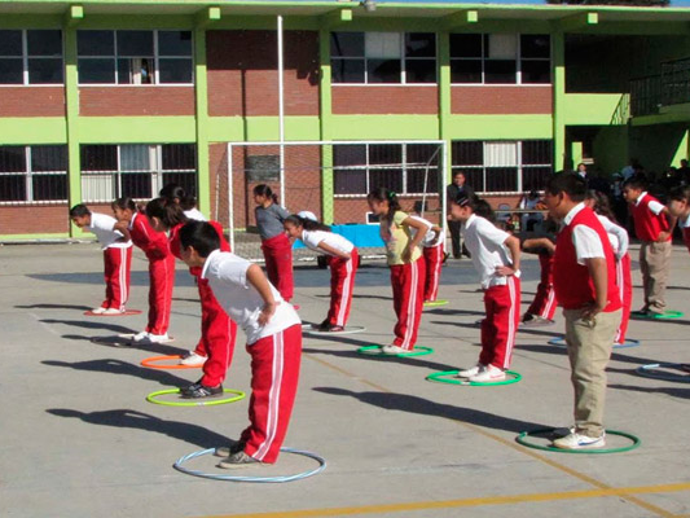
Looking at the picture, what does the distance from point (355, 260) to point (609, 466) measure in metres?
6.95

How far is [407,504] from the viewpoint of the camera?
6238 millimetres

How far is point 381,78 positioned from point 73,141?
9.68 m

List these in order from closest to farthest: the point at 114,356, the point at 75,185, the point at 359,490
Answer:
the point at 359,490 → the point at 114,356 → the point at 75,185

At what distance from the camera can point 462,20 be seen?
35460 mm

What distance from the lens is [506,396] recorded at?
30.5 ft

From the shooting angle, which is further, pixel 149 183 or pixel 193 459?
pixel 149 183

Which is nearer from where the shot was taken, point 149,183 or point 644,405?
point 644,405

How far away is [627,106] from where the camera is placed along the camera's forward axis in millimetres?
37986

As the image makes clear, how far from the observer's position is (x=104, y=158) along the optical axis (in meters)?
34.5

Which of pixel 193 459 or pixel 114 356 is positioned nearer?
pixel 193 459

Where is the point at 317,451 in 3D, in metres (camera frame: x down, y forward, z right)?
(1.25, 7.49, -0.18)

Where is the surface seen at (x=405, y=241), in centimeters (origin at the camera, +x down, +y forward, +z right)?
(-19, 1247, 66)

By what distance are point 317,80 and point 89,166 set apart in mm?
7374

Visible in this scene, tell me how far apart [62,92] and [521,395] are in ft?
89.3

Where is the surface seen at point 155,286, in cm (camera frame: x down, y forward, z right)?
(30, 1251, -204)

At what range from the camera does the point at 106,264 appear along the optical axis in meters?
15.2

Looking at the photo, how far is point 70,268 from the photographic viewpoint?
78.9 ft

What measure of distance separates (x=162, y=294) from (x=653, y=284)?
6.25 m

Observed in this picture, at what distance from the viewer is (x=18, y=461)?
725 cm

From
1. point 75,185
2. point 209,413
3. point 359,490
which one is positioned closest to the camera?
point 359,490

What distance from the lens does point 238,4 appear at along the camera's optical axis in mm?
33404

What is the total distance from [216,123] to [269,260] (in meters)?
20.6
